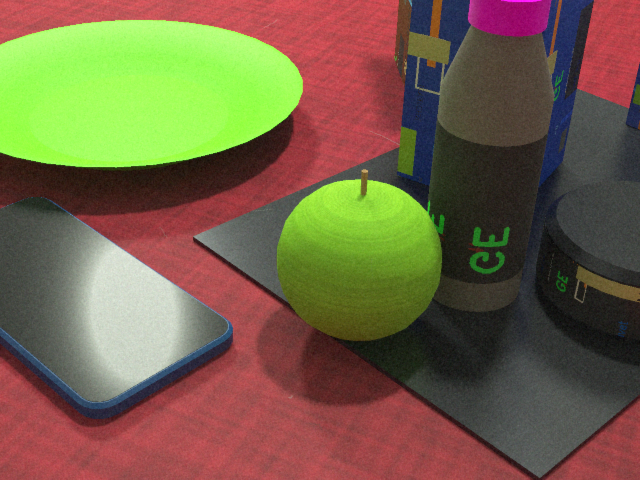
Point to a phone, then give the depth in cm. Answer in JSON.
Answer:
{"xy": [95, 312], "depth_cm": 39.3}

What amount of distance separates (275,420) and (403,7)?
33.7 centimetres

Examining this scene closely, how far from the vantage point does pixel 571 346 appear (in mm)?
394

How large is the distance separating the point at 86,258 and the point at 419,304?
156mm

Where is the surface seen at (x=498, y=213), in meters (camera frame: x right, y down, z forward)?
(0.072, -0.011, 0.384)

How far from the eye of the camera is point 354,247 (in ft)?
1.164

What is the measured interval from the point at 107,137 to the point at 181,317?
0.178 meters

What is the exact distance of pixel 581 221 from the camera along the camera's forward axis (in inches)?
16.14

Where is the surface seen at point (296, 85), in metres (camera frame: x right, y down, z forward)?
(-0.014, -0.090, 0.552)

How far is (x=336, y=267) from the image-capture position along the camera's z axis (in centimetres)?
35.5

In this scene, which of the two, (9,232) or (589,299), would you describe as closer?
(589,299)

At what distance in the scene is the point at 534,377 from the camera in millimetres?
377

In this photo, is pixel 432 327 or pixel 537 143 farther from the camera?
pixel 432 327

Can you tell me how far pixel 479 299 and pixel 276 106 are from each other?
19.1 cm

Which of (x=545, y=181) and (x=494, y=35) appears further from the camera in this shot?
(x=545, y=181)

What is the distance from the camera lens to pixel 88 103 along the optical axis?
0.569 m

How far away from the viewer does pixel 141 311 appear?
0.395 metres

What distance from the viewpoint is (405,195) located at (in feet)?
1.243
